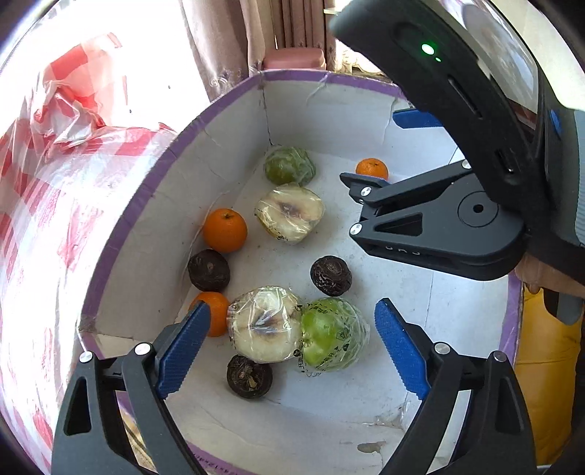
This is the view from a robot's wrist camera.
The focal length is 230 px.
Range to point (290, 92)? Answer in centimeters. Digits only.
21.8
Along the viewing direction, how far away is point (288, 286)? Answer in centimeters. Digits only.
20.9
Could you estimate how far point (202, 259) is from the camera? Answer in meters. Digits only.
0.198
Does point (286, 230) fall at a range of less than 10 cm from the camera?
nope
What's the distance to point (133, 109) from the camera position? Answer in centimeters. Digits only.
62.4
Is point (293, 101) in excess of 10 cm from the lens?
yep
